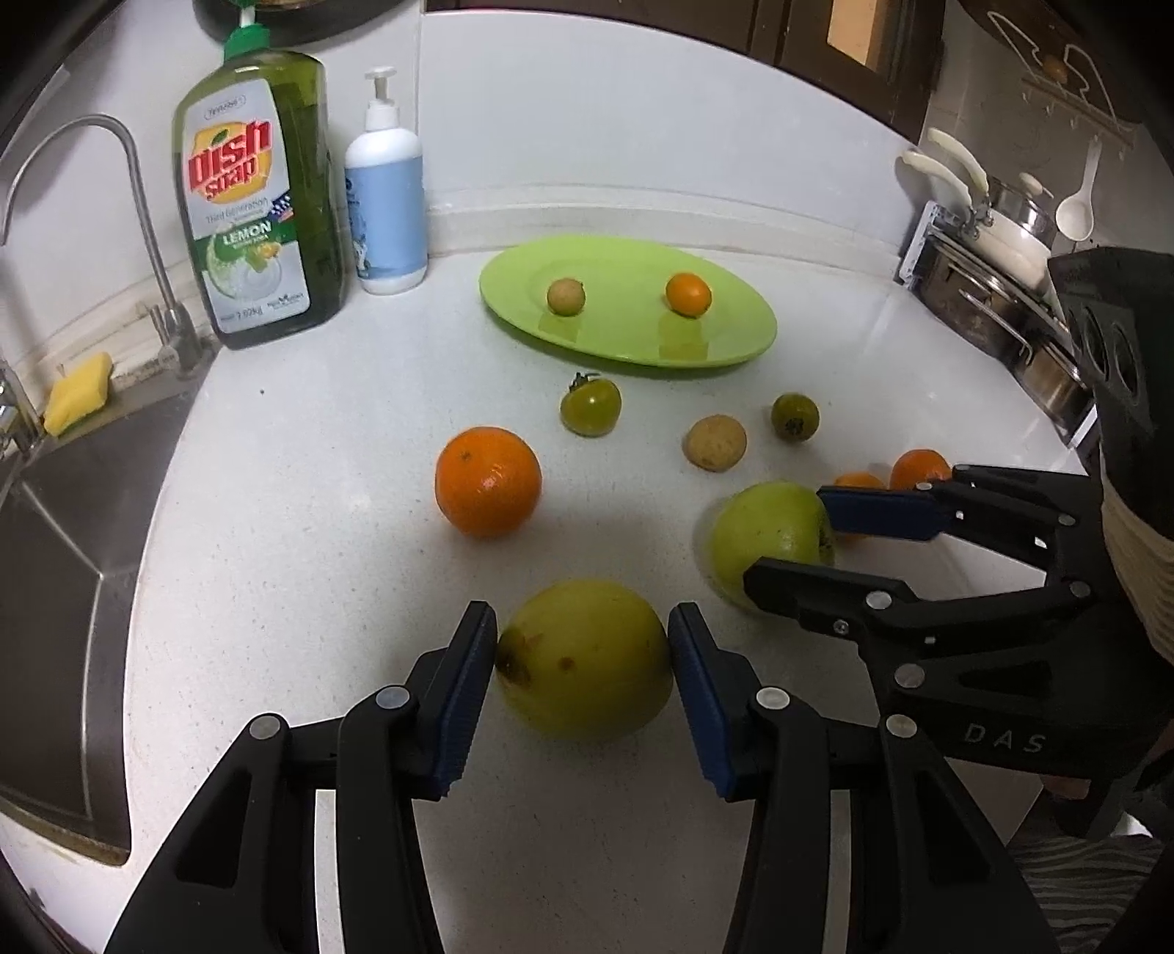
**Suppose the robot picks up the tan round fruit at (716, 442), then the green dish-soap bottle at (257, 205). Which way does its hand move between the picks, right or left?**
Left.

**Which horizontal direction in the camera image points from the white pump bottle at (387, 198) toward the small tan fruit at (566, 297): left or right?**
Right.

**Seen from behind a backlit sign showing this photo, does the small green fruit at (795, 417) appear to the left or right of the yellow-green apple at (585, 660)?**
Left.

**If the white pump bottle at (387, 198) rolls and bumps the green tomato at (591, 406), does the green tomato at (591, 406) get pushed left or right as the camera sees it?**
Right.

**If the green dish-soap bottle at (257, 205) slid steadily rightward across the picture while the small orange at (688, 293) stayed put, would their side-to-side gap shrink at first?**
Yes.

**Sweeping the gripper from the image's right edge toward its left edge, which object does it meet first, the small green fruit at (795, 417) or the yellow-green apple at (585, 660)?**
The small green fruit.

